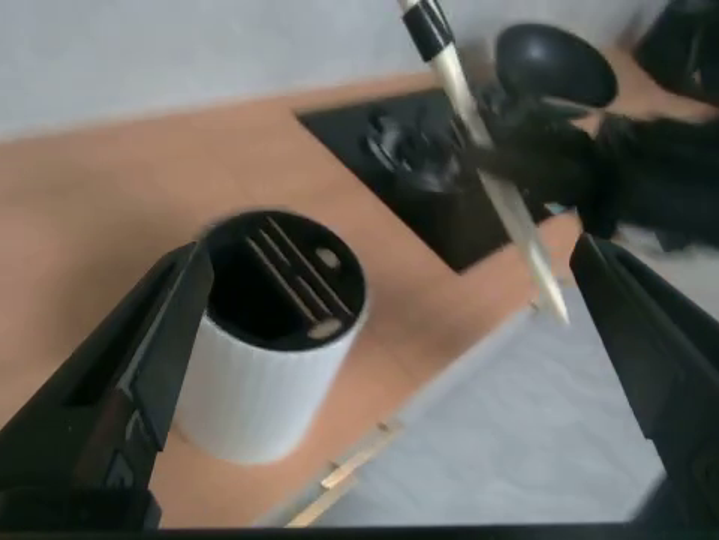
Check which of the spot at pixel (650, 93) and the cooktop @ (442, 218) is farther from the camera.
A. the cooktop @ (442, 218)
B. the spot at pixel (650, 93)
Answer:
B
